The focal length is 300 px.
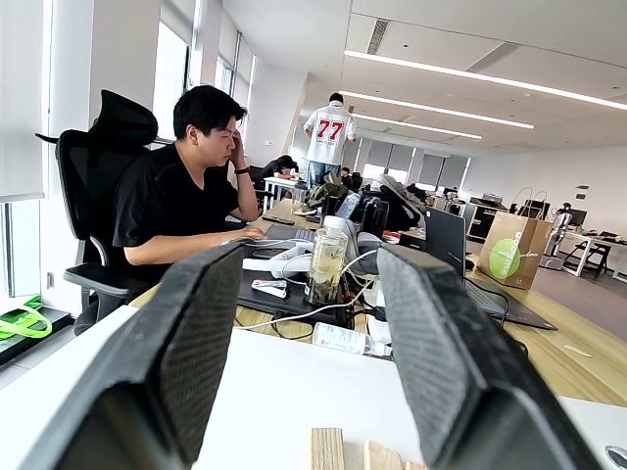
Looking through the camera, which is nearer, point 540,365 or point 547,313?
point 540,365

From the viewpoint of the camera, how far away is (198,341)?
0.218ft

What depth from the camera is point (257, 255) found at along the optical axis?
851 mm

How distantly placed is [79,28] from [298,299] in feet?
4.870

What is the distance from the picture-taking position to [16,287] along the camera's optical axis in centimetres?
148.3

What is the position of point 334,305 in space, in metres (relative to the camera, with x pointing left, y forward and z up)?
(-0.046, 0.620, -0.128)

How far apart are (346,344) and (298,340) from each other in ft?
0.289

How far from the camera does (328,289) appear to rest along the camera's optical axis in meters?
0.606

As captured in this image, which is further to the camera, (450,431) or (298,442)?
(298,442)

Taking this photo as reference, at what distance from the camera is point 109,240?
1.002 metres

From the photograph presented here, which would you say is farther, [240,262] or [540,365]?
[540,365]

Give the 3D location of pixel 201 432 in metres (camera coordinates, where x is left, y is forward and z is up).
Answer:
(0.026, 0.070, -0.044)

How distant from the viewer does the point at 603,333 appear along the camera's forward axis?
0.848 metres

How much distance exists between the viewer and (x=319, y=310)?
0.607 metres

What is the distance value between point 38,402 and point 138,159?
0.860 metres

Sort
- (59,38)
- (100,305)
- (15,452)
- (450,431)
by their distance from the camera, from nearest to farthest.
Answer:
1. (450,431)
2. (15,452)
3. (100,305)
4. (59,38)

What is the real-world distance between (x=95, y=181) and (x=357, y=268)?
916mm

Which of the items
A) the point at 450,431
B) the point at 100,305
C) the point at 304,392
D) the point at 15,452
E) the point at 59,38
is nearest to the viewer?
the point at 450,431

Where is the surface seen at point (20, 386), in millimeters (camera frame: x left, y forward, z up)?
(334, 333, -163)

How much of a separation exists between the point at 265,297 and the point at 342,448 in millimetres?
362

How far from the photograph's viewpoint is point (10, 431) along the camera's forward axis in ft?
0.922

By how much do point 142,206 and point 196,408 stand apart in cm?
99.8

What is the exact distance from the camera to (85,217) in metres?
0.956
